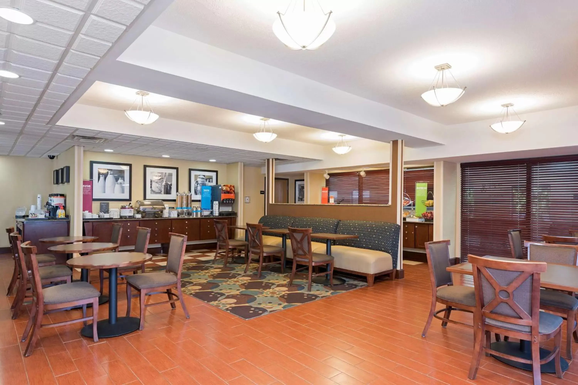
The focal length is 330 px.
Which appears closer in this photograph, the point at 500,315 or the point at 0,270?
the point at 500,315

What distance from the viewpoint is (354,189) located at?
1042 cm

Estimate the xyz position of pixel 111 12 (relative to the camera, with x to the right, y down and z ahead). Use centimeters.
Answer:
(-109, -111, 205)

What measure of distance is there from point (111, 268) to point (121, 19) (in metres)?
2.38

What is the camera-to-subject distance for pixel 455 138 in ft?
21.5

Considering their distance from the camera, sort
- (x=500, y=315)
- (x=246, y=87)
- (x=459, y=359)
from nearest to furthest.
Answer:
1. (x=500, y=315)
2. (x=459, y=359)
3. (x=246, y=87)

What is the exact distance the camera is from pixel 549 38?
308 centimetres

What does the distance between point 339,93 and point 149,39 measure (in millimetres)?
2545

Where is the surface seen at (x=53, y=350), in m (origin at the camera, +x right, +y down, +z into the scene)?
(-2.13, 1.43, 3.01)

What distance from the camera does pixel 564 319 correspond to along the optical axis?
303cm

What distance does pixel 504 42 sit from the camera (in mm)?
3184

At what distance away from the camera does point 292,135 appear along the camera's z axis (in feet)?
24.7

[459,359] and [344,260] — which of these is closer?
[459,359]

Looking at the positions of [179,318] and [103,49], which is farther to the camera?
[179,318]

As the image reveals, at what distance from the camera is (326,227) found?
7.22 metres

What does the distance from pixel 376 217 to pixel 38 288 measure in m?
5.34

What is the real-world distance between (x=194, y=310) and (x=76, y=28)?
320 centimetres

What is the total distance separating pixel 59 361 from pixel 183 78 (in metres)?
2.69

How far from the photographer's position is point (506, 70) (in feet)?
12.6

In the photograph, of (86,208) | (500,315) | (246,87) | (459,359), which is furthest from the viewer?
(86,208)

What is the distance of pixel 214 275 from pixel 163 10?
4.77 metres

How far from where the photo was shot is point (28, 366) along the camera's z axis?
107 inches

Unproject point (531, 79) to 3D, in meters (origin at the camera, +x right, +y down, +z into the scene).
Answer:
(3.01, -1.40, 4.14)
